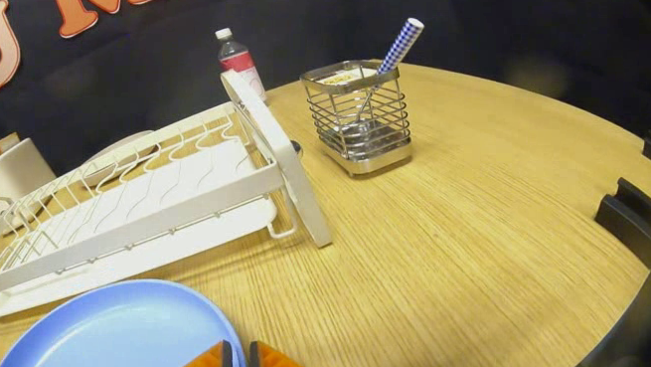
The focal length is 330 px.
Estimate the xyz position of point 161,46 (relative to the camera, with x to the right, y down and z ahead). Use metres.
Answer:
(-0.373, -0.405, 0.667)

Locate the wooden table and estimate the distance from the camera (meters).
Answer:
(464, 290), 0.176 meters

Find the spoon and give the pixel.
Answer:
(400, 45)

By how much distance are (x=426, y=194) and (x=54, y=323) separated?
334mm

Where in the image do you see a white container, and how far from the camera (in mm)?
(7, 176), 400 mm

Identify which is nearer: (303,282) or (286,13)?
(303,282)

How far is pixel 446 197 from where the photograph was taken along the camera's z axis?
0.264m

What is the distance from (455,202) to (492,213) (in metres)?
0.035

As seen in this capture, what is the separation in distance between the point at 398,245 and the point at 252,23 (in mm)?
732

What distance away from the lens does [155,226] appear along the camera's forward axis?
185mm

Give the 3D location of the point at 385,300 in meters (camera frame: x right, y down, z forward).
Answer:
(0.040, 0.079, 0.184)

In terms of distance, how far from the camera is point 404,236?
0.768ft

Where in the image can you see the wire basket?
(358, 116)

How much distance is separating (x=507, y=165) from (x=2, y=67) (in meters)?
1.125

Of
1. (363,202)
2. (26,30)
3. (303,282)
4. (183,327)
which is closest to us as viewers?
(183,327)

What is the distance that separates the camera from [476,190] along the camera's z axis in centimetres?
26.2

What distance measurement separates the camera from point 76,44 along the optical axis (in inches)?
22.87

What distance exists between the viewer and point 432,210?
0.253 meters

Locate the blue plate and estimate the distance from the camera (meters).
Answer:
(86, 365), 0.146 meters

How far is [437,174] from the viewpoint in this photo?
0.984ft

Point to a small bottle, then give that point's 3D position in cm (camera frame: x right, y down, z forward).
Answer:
[238, 57], at (-14.3, -26.7, 53.9)

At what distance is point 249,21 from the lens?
70.5cm

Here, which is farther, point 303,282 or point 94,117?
point 94,117
